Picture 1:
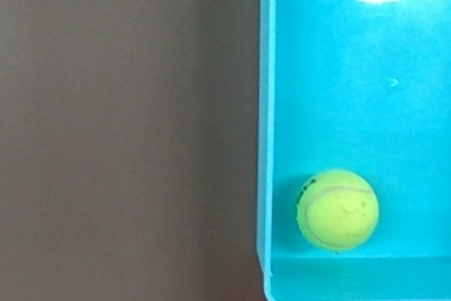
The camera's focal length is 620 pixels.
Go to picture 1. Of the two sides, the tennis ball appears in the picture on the right.
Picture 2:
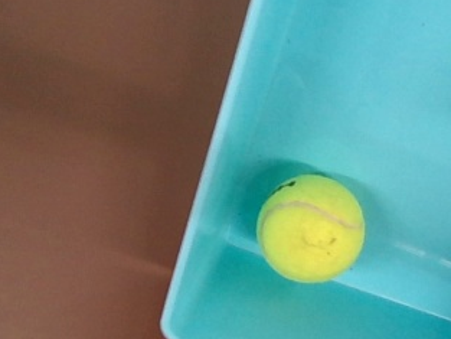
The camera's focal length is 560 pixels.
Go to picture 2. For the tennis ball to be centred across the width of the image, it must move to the left.
